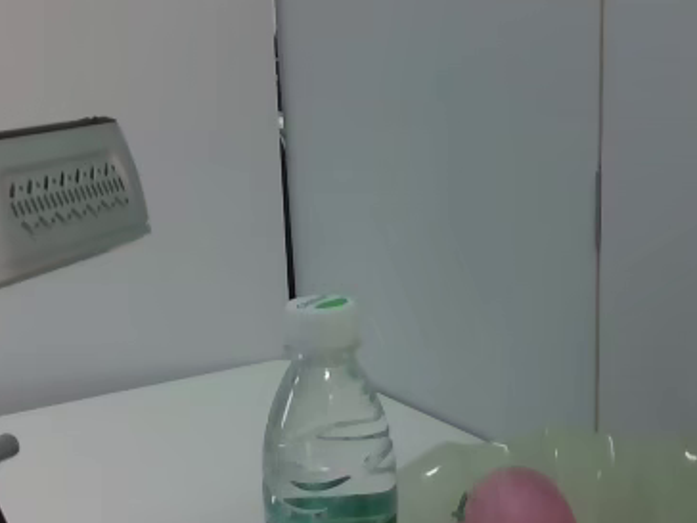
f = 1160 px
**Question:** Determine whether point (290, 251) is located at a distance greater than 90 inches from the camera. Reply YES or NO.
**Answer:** NO

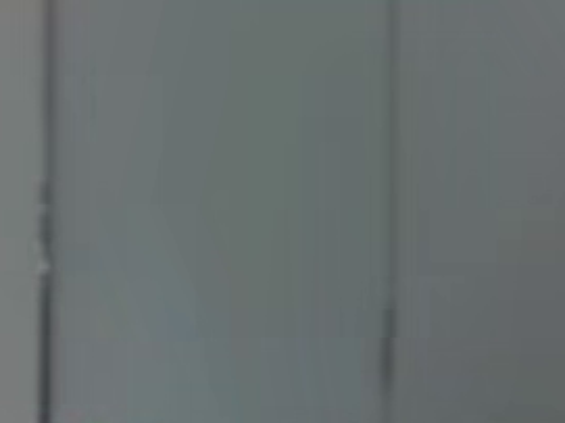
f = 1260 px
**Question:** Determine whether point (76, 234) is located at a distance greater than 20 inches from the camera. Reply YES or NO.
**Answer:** YES

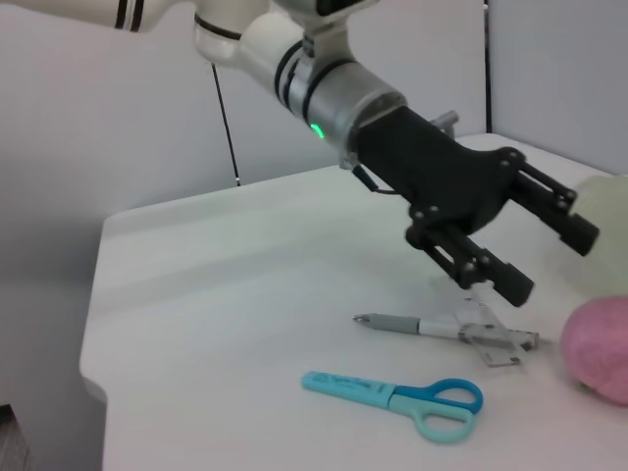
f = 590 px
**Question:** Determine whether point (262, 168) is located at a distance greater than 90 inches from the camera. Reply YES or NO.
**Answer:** NO

